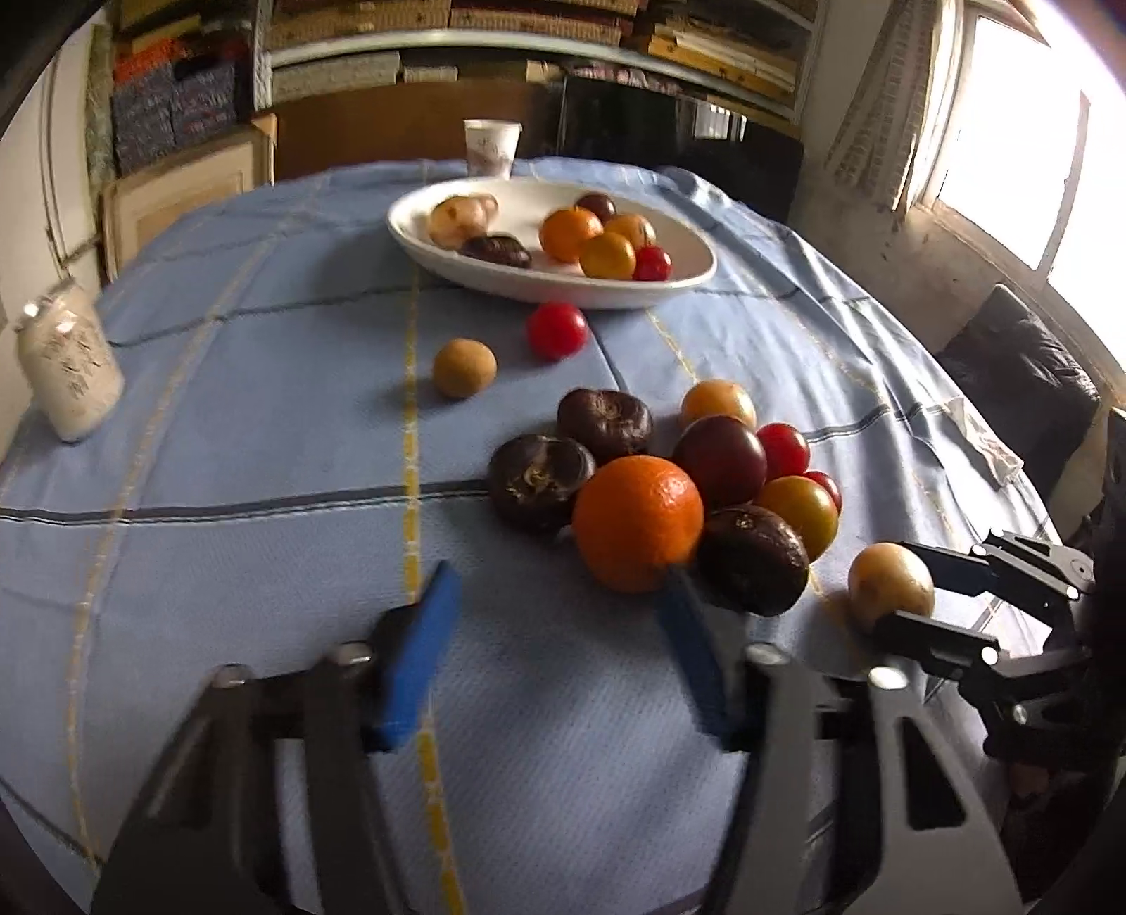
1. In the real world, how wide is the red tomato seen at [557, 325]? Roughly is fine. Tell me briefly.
That'd be about 3 cm.
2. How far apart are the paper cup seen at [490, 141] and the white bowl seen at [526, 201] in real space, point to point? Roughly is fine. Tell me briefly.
Just about 15 cm.
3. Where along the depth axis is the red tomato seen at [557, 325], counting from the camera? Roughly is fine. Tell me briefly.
Looks like 21 cm.
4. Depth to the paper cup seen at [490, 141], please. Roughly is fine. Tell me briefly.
The camera is 42 cm from the paper cup seen at [490, 141].
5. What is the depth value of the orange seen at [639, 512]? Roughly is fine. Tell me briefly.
12 cm or so.
